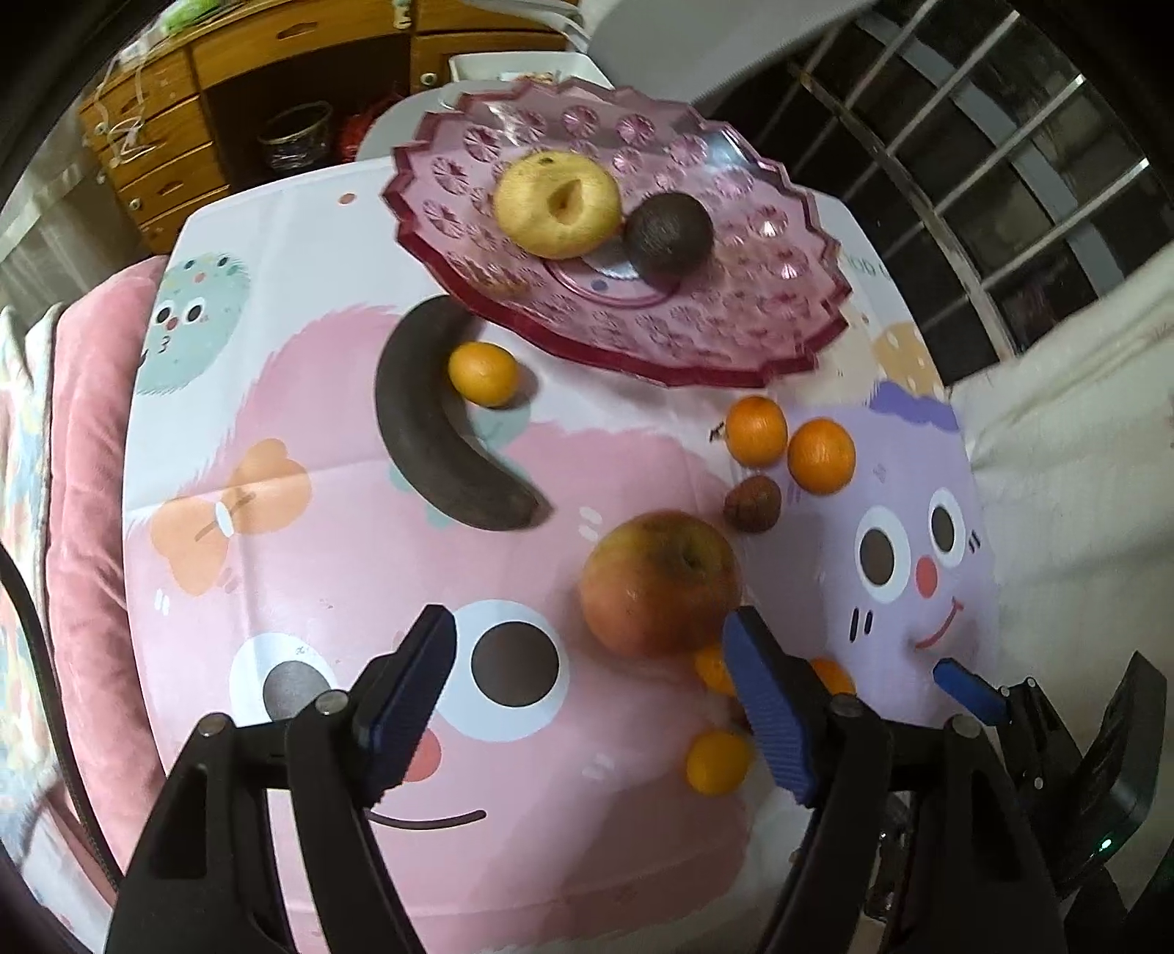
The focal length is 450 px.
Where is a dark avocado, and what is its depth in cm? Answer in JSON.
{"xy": [670, 227], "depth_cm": 22.7}
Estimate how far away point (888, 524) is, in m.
0.274
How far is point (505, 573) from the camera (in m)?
0.211
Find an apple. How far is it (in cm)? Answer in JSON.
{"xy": [662, 581], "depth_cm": 16.9}
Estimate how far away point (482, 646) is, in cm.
20.0
